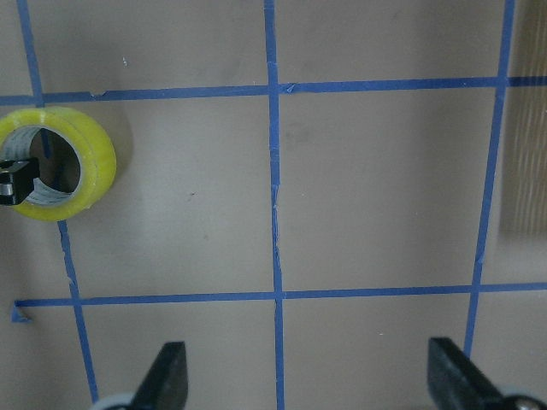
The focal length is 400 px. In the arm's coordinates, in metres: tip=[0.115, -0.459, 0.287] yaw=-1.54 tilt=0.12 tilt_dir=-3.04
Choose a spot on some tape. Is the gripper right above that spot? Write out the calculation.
Tape: pixel (48, 204)
Going straight down, the gripper lands at: (285, 200)
Gap right in the image ~ -0.245 m
Gap up in the image ~ 0.010 m
Image right, in the arm's axes = (cos(yaw), sin(yaw)) = (cos(-1.54), sin(-1.54)) = (0.031, -1.000)
Image up, in the arm's axes = (-sin(yaw), cos(yaw)) = (1.000, 0.031)
Move = gap right * image right + gap up * image up = -0.245 * (0.031, -1.000) + 0.010 * (1.000, 0.031) = (0.002, 0.245) m
Target = tip + move = (0.115, -0.459) + (0.002, 0.245) = (0.117, -0.214) m
Distance to move = sqrt(0.002**2 + 0.245**2) = 0.245 m
Lined up (within 0.02 m)? 0.245 >= 0.02, so no
